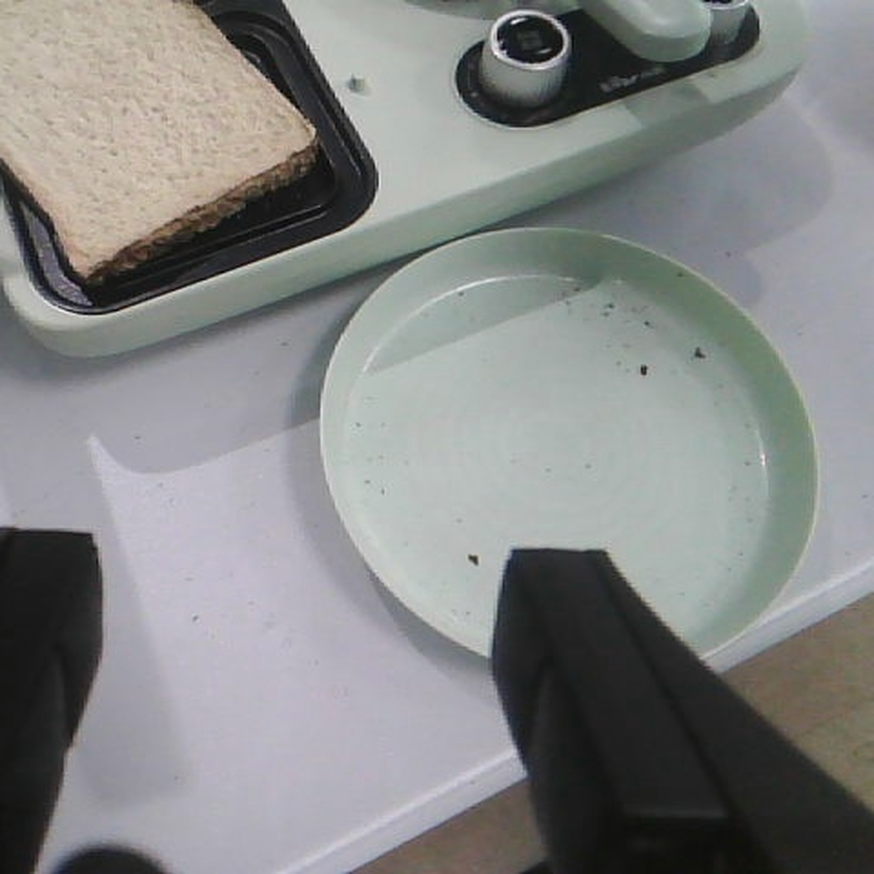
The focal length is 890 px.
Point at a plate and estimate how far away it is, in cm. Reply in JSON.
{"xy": [543, 386], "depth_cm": 37.4}
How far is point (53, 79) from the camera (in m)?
0.354
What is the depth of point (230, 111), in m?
0.353
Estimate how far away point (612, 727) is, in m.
0.082
